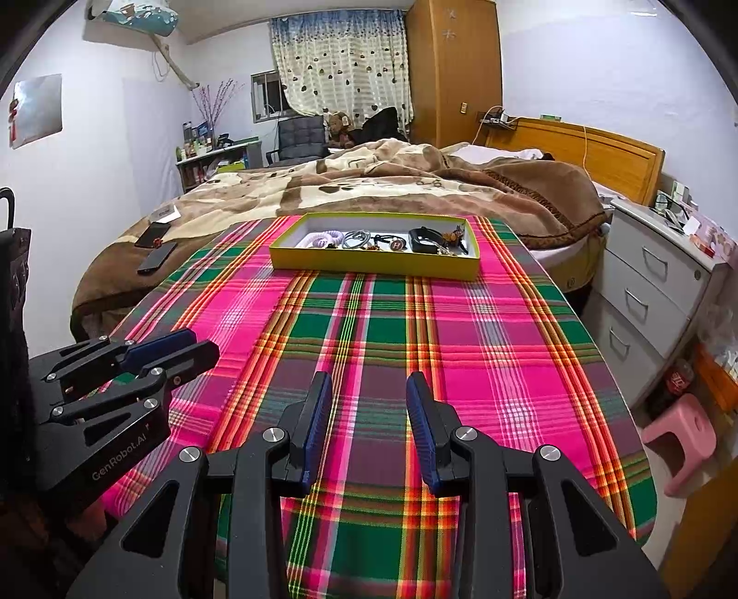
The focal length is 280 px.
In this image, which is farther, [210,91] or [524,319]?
[210,91]

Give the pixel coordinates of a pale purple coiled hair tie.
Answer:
(325, 238)

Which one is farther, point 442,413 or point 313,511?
point 313,511

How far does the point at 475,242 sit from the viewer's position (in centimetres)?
36.4

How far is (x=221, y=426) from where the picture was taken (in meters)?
0.19

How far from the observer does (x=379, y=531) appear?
0.13 m

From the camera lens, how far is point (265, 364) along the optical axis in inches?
9.52

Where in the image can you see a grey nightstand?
[659,276]

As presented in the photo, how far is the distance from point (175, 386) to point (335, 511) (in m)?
0.12

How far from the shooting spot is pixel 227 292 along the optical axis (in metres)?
0.34

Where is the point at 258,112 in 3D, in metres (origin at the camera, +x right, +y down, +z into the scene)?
(-1.076, -1.967, 2.181)

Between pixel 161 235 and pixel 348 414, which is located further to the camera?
pixel 161 235

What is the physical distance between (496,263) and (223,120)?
9.716 feet

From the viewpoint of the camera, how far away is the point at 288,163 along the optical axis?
2.07 metres

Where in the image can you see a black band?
[426,237]

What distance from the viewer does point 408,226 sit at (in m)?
0.46

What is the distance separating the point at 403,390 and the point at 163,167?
8.574 ft

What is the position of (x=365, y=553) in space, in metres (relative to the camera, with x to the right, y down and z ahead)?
(-0.001, 0.138, 0.116)

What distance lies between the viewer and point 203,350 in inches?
5.79

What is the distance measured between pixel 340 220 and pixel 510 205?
62.9 centimetres
